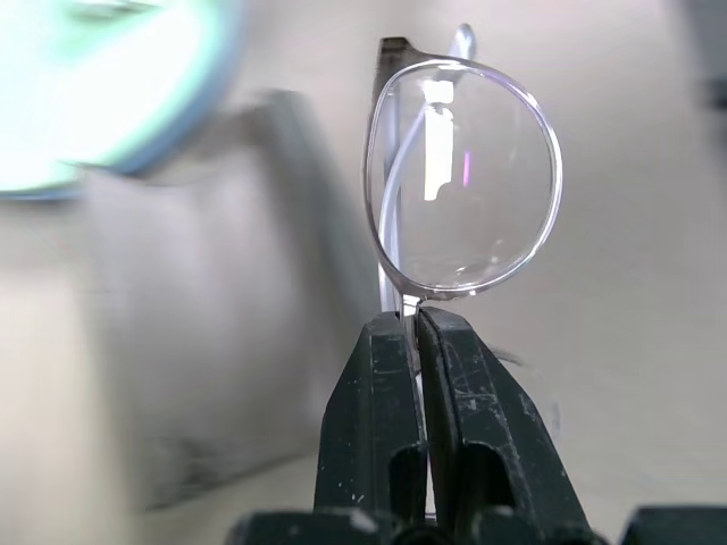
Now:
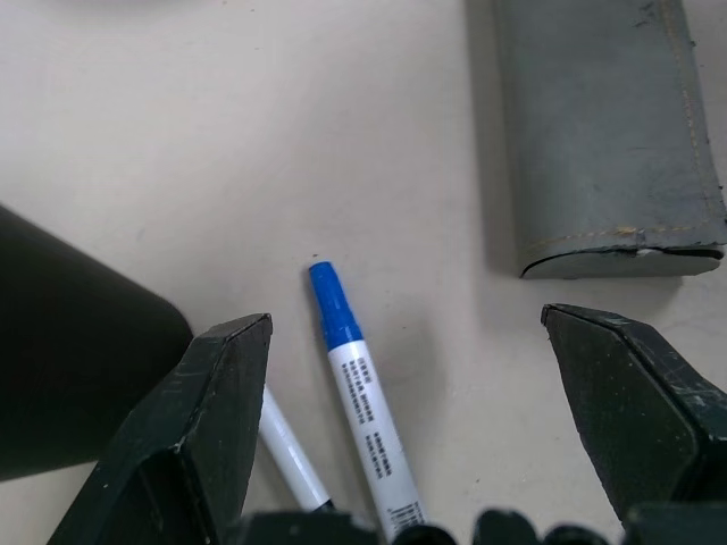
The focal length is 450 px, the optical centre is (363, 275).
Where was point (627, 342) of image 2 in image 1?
on the gripper
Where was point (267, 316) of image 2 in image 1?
on the gripper
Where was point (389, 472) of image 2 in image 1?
out of view
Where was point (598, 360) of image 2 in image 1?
on the gripper
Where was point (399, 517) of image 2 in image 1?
out of view
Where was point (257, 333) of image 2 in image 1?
on the gripper
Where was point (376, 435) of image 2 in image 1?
out of view
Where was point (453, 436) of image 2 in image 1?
out of view
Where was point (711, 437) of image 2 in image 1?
on the gripper
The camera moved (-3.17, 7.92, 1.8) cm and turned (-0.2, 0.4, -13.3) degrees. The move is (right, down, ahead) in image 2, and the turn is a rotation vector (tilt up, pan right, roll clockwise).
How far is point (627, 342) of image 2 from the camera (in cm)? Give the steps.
Match in image 1: it moves with the camera, so can't triangulate
Estimated depth ≈ 7.4 cm
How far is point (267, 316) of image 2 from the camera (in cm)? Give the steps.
Match in image 1: it moves with the camera, so can't triangulate
Estimated depth ≈ 10.6 cm
